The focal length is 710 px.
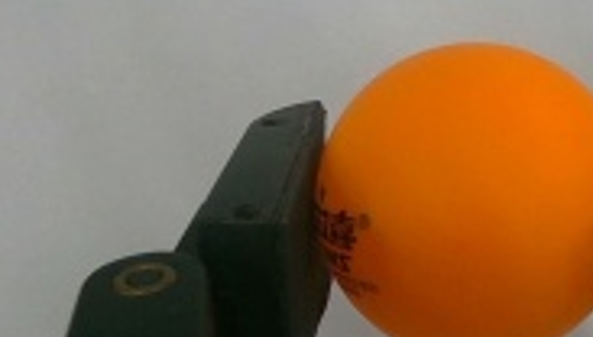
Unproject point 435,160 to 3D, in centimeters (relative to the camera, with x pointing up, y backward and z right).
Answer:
(0.1, -8.4, 1.7)

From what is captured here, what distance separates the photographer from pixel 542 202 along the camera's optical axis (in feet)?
0.262

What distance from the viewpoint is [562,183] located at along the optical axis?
81 mm

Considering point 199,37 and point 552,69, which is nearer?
point 552,69

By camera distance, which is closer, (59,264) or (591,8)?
(591,8)

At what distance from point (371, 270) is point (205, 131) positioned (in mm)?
92

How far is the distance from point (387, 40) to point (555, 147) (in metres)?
0.087

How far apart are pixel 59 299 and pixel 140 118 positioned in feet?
0.153

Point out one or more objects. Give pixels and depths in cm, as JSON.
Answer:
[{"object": "orange ball", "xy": [474, 221], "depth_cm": 8.1}]

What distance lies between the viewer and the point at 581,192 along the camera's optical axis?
0.267ft

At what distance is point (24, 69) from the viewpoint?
0.187 meters

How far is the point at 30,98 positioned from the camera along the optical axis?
0.186 meters

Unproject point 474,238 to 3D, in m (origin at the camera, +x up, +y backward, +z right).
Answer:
(-0.008, -0.081, 0.021)

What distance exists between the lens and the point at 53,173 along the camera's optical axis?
0.595ft

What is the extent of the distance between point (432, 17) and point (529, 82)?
7.9cm

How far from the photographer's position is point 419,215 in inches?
3.28

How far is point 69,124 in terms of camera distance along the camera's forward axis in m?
0.182
